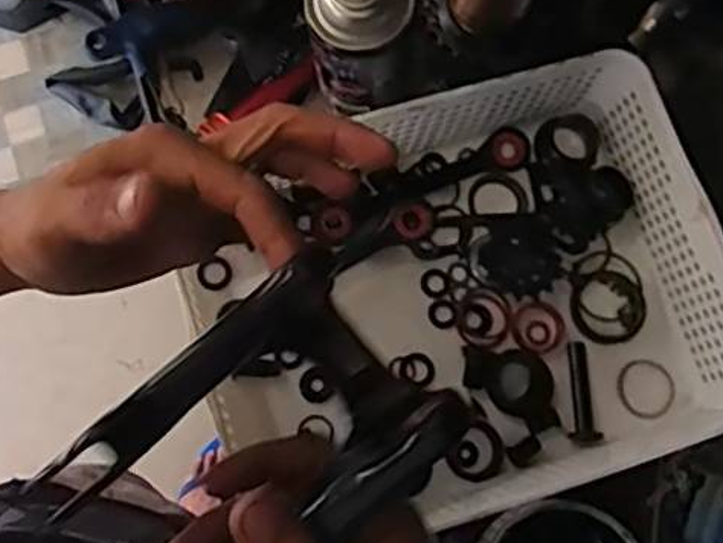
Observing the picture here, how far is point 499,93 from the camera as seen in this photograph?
576mm

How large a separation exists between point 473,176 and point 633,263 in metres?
0.126

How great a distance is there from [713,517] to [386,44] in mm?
364

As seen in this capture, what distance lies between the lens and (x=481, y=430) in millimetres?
587

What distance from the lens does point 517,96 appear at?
0.593 meters

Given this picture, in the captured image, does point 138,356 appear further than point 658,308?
Yes

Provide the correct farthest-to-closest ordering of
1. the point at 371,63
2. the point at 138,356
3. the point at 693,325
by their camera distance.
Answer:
the point at 138,356
the point at 693,325
the point at 371,63

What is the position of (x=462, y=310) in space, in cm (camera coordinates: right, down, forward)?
(6.8, 2.6, 60.2)

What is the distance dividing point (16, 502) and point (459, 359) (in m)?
0.321

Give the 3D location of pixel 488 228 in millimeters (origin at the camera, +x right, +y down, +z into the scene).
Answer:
(88, -31, 615)

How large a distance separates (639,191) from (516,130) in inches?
3.67

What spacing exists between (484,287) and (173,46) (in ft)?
0.948

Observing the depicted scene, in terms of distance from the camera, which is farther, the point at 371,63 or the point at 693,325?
the point at 693,325

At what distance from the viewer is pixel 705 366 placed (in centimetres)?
59.9

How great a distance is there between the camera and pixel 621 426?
58.8 cm

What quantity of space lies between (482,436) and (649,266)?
0.542 ft

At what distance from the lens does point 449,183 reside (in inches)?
24.10

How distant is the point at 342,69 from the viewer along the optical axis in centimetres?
52.5

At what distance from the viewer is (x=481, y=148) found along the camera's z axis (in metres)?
0.621

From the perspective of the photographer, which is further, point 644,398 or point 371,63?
point 644,398

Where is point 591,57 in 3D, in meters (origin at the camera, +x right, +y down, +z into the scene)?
(0.147, -0.138, 0.572)

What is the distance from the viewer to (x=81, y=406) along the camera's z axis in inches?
55.03

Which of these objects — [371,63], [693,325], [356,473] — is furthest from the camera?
[693,325]
